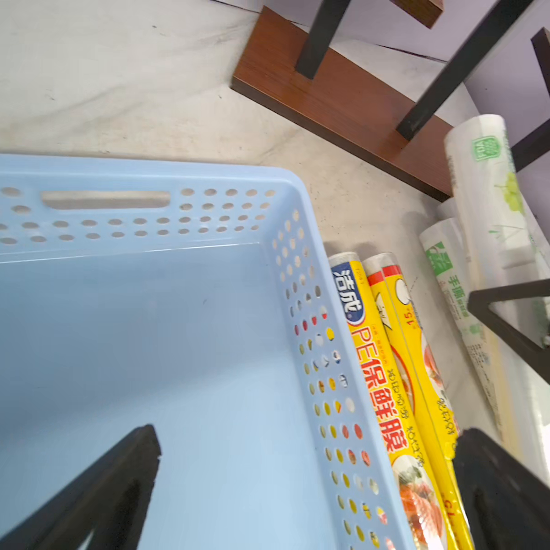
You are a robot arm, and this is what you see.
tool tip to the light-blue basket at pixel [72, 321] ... 7.9 inches
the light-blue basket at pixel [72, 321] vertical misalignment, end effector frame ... 1.4 inches down
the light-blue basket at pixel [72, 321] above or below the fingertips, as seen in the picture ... above
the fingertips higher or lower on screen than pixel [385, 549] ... higher
